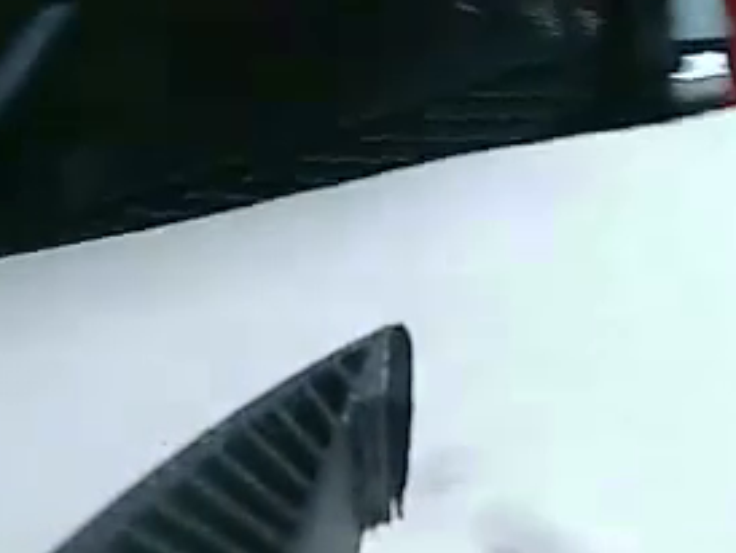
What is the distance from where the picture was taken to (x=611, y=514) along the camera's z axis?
1.145 feet

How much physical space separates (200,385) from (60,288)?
0.10 meters

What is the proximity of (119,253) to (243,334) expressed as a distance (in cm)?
8.5

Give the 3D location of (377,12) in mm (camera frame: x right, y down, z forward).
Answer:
(4, -135, 615)

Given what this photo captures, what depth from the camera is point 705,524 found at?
338 mm

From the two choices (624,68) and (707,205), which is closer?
(707,205)

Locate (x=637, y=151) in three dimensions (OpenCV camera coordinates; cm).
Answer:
(10.3, -4.7, 45.7)

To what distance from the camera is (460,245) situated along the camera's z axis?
0.45m

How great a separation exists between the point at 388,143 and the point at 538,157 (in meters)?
0.20

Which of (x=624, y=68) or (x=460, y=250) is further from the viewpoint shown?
(x=624, y=68)

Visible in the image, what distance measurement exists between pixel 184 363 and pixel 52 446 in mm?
52

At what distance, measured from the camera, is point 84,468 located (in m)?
0.42

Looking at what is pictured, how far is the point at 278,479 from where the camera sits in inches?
4.32

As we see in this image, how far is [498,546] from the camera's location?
351mm

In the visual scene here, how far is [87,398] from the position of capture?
448 millimetres

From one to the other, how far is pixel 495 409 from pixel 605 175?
0.11m

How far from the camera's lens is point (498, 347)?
0.41 m

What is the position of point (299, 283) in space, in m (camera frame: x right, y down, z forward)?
(-0.026, 0.002, 0.460)

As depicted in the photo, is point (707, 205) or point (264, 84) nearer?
point (707, 205)

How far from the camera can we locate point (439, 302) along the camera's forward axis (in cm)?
43.2

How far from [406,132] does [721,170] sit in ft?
0.83
